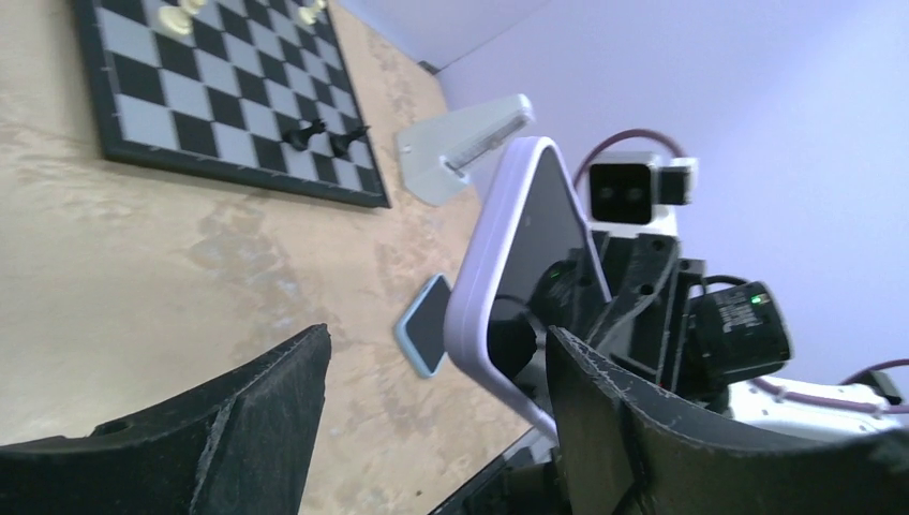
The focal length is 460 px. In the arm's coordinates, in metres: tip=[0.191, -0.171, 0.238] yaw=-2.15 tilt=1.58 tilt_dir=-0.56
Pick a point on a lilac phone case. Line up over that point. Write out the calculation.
Lilac phone case: pixel (503, 206)
Where the gripper would land: (436, 337)
Offset right in the image ≈ -0.021 m (measured parallel to the ground, though from here the point appears right of the landing spot)
Offset up in the image ≈ 0.017 m
Image right, in the arm's axes = (cos(yaw), sin(yaw)) = (cos(-2.15), sin(-2.15)) = (-0.547, -0.837)
Image up, in the arm's axes = (-sin(yaw), cos(yaw)) = (0.837, -0.547)
Move = offset right × image right + offset up × image up = -0.021 × (-0.547, -0.837) + 0.017 × (0.837, -0.547) = (0.026, 0.008) m
New position = tip + move = (0.191, -0.171) + (0.026, 0.008) = (0.217, -0.163) m
Length of the move = √(0.026² + 0.008²) = 0.027 m
Already lined up (within 0.02 m)? 0.027 ≥ 0.02, so no
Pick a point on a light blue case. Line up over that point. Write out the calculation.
Light blue case: pixel (408, 349)
Where the gripper would land: (436, 337)
Offset right in the image ≈ 0.237 m (measured parallel to the ground, though from here the point appears left of the landing spot)
Offset up in the image ≈ 0.197 m (measured parallel to the ground, though from here the point appears below the landing spot)
Image right, in the arm's axes = (cos(yaw), sin(yaw)) = (cos(-2.15), sin(-2.15)) = (-0.547, -0.837)
Image up, in the arm's axes = (-sin(yaw), cos(yaw)) = (0.837, -0.547)
Move = offset right × image right + offset up × image up = 0.237 × (-0.547, -0.837) + 0.197 × (0.837, -0.547) = (0.035, -0.306) m
New position = tip + move = (0.191, -0.171) + (0.035, -0.306) = (0.226, -0.477) m
Length of the move = √(0.035² + (-0.306)²) = 0.308 m
Already lined up (within 0.02 m)? 0.308 ≥ 0.02, so no
